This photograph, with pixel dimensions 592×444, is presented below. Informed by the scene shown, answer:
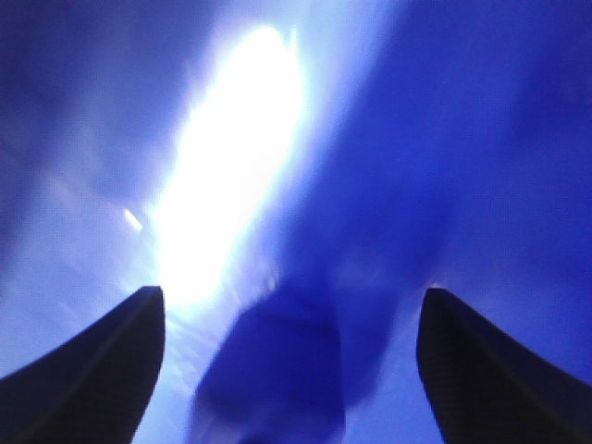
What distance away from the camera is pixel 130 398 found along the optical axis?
0.324 feet

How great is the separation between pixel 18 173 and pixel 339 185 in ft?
0.48

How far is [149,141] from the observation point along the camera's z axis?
0.536 ft

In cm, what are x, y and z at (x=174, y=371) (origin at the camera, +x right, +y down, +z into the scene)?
(-6.2, 8.3, 23.2)

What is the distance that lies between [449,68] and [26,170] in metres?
0.17

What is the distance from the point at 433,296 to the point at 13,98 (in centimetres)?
16.4

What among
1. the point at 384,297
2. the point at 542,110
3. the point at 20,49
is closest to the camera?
the point at 542,110

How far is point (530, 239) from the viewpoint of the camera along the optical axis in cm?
16.2

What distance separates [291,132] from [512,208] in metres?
0.07

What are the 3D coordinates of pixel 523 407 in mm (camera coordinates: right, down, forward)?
(35, 31, 72)

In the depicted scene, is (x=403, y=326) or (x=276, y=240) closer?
(x=276, y=240)

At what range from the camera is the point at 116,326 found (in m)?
0.09

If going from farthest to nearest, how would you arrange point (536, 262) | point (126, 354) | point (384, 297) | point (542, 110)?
point (384, 297) → point (536, 262) → point (542, 110) → point (126, 354)

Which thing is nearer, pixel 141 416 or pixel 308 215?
pixel 141 416

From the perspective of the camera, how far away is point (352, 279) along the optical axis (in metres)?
0.21

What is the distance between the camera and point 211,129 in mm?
150

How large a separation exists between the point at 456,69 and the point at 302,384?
0.330 ft

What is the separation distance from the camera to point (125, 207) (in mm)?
196

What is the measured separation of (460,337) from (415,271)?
4.35 inches

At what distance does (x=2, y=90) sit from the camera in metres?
0.18

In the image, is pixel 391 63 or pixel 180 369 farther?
pixel 180 369

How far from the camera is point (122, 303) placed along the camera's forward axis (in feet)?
0.35

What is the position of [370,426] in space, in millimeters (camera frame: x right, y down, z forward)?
(36, 108, 227)
